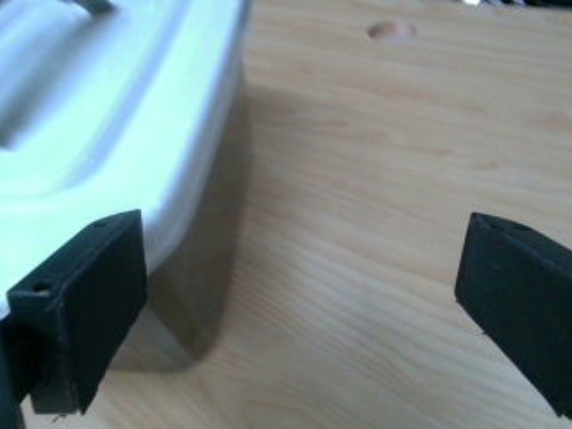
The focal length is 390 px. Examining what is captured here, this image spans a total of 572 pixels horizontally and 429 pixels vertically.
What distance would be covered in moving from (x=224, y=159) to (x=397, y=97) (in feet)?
0.545

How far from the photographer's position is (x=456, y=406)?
190 millimetres

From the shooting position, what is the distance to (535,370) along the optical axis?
0.077m

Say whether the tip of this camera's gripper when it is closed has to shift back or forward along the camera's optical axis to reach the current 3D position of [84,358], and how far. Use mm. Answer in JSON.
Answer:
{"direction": "back", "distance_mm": 46}

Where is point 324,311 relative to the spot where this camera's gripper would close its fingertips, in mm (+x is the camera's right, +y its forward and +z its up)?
(20, 116, -50)

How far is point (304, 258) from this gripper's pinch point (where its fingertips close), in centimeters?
14.3

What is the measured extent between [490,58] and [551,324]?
14.81 inches

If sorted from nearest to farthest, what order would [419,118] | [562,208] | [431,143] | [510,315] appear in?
[510,315], [562,208], [431,143], [419,118]

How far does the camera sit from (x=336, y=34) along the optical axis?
1.468 ft

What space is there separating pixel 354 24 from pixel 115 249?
0.460 m

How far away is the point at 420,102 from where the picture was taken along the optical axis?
1.135 ft

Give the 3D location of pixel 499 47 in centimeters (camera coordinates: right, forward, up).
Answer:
(20.7, 38.8, 16.2)

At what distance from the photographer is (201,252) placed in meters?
0.266

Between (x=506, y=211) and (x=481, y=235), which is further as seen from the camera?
(x=506, y=211)

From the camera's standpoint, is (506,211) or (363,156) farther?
(363,156)

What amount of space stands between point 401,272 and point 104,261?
0.198 m

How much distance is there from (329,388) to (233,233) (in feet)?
0.398

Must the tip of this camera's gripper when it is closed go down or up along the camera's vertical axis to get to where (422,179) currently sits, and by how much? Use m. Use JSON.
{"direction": "up", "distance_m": 0.032}

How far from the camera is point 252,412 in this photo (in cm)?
19.7

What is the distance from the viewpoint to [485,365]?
0.201m

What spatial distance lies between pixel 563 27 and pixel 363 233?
1.066 ft

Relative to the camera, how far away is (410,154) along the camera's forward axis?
1.000 ft

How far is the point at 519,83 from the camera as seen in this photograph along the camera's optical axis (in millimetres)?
348

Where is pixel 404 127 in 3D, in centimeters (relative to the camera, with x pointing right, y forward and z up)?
(9.7, 32.6, 7.1)

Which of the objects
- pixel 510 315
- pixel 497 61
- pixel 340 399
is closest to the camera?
pixel 510 315

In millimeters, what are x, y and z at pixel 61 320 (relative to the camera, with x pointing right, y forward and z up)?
(-37, 61, -17)
